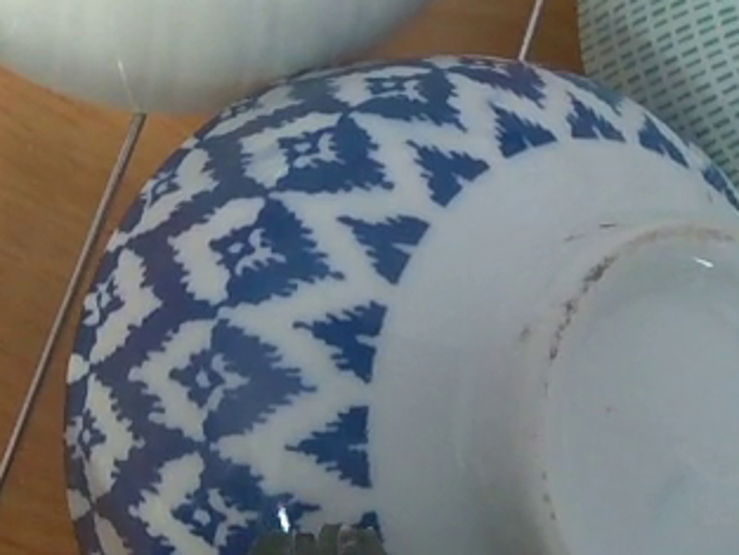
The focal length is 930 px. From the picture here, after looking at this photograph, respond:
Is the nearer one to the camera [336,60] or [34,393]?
[336,60]

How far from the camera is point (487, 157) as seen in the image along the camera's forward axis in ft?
0.345

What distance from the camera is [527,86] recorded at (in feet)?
0.383

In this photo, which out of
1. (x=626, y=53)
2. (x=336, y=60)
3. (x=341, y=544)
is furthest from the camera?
(x=626, y=53)

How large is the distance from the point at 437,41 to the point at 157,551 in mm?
128

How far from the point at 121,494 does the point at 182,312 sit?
2.2cm

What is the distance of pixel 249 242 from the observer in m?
0.103

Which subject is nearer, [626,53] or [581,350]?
[581,350]

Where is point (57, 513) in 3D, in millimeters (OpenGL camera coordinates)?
(-59, -45, -172)

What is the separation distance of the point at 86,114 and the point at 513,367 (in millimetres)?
119

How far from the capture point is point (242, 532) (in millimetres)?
96

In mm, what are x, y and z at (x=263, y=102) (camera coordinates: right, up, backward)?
(-14, 23, -120)

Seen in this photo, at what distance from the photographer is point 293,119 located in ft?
0.368

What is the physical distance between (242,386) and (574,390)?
0.034 metres

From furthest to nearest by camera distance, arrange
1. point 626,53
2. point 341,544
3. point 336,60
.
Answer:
1. point 626,53
2. point 336,60
3. point 341,544

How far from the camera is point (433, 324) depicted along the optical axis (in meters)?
0.096

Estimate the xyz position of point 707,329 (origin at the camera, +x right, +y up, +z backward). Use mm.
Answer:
(35, -5, -98)

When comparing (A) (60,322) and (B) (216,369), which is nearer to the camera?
(B) (216,369)

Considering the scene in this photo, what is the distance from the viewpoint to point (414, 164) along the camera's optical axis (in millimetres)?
104

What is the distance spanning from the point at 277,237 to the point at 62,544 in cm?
10.1

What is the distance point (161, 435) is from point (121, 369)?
11mm

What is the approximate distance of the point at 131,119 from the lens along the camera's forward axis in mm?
180

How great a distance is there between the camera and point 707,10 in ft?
0.486
